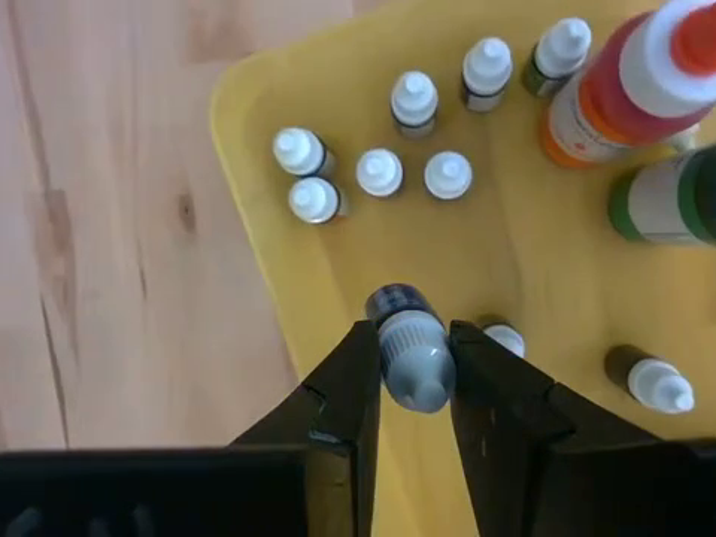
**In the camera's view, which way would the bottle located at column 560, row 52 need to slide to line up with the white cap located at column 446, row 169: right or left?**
left

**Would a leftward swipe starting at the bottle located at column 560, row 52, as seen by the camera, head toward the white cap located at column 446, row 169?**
yes

